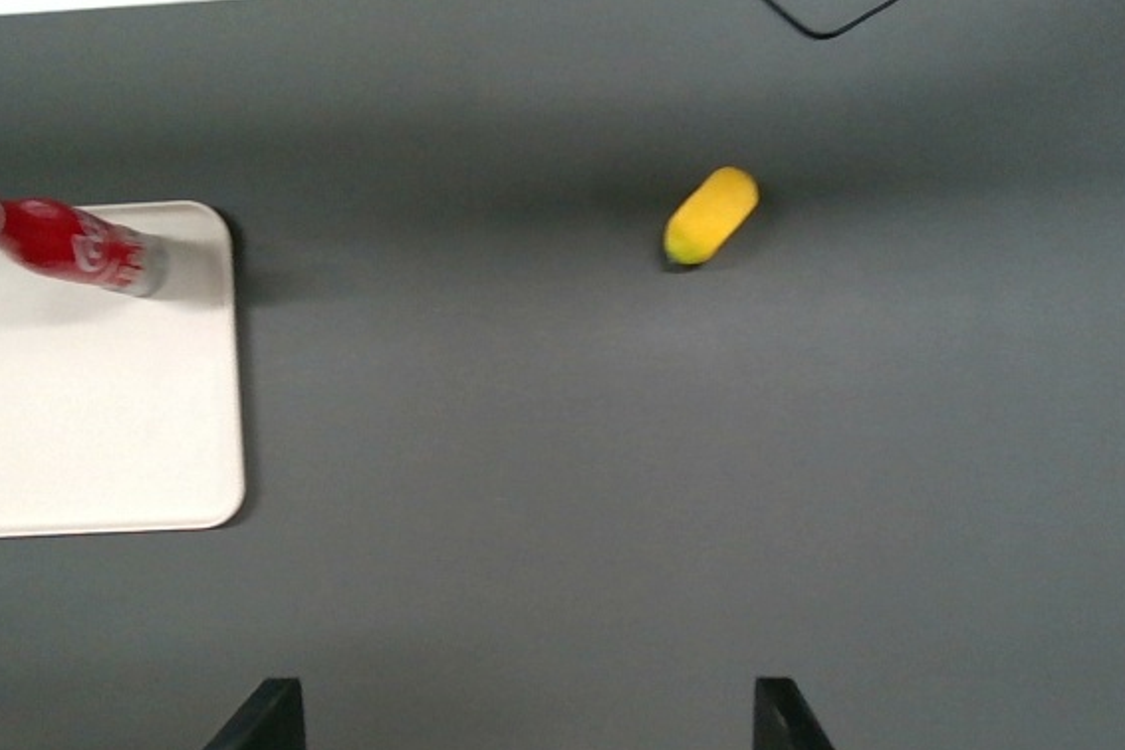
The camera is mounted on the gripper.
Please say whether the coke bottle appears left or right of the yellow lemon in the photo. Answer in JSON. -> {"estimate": "left"}
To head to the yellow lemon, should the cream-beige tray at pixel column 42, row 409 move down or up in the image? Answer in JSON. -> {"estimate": "up"}
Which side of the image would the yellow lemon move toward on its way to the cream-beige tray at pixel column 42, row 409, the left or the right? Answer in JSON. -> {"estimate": "left"}
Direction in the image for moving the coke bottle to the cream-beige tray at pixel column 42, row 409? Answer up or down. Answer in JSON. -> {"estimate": "down"}
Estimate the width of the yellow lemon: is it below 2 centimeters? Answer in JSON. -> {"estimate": false}
